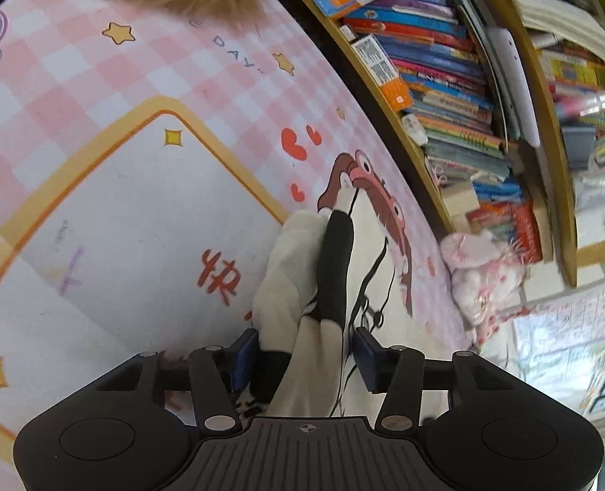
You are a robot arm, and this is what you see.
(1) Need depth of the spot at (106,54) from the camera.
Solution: 15.4 cm
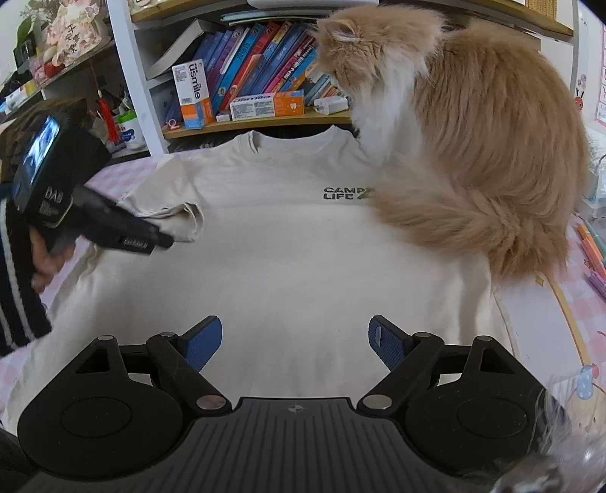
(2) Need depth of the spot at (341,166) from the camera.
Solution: 37.2 cm
